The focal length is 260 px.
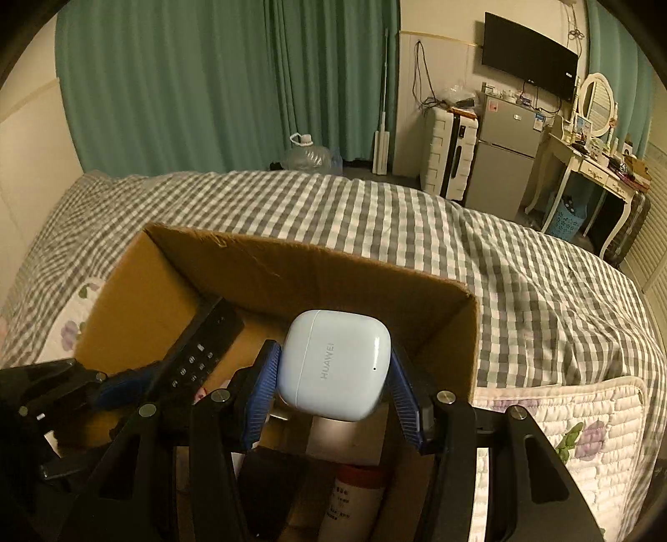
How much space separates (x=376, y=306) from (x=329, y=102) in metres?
2.01

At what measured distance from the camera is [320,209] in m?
0.30

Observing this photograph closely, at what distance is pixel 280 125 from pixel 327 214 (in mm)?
1969

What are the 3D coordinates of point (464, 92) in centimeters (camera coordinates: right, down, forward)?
(75.0, -107.3, 103.7)

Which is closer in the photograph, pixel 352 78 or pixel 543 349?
pixel 543 349

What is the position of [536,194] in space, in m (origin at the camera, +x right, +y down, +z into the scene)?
(1.512, -0.640, 1.386)

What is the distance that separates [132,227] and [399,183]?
182.6 centimetres

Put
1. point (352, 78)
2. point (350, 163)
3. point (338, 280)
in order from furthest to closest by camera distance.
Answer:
point (350, 163) > point (352, 78) > point (338, 280)

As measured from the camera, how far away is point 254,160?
161.6 centimetres

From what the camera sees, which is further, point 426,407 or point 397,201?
point 397,201

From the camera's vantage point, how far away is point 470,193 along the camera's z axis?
4.588ft

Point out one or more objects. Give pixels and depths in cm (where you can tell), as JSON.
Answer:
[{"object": "water jug", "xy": [309, 156]}, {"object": "white suitcase", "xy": [446, 154], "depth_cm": 126.3}, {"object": "red band", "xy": [361, 476]}, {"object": "pale blue earbud case", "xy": [336, 367], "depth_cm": 9.9}, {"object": "open cardboard box", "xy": [292, 267], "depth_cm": 14.4}, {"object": "small fridge", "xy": [500, 163], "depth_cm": 118.5}]

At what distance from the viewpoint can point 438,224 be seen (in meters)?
0.28

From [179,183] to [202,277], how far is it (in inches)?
12.67

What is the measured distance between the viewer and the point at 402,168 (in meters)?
1.86

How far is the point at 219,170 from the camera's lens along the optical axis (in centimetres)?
131.3

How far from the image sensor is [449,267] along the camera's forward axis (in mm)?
248

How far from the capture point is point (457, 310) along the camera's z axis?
0.12 metres
